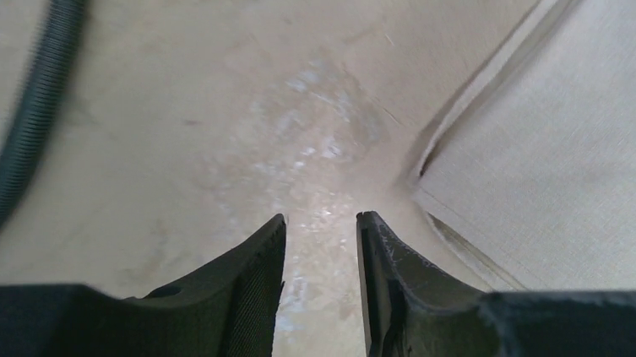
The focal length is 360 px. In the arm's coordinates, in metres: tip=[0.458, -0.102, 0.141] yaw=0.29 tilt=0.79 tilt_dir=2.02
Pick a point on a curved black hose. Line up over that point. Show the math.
Curved black hose: at (46, 82)
Spot straight below the gripper: (360, 183)
Gap right in the picture ~ -0.230 m
Gap up in the picture ~ 0.073 m
Picture right, in the arm's axes = (cos(yaw), sin(yaw)) = (cos(0.29), sin(0.29)) = (0.958, 0.286)
Picture up, in the arm's axes = (-sin(yaw), cos(yaw)) = (-0.286, 0.958)
Move = gap right * picture right + gap up * picture up = -0.230 * (0.958, 0.286) + 0.073 * (-0.286, 0.958) = (-0.241, 0.004) m
New position = tip + move = (0.458, -0.102) + (-0.241, 0.004) = (0.217, -0.098) m
Length of the move = sqrt((-0.241)**2 + 0.004**2) = 0.241 m
Lined up before moving (within 0.02 m)? 0.241 >= 0.02, so no
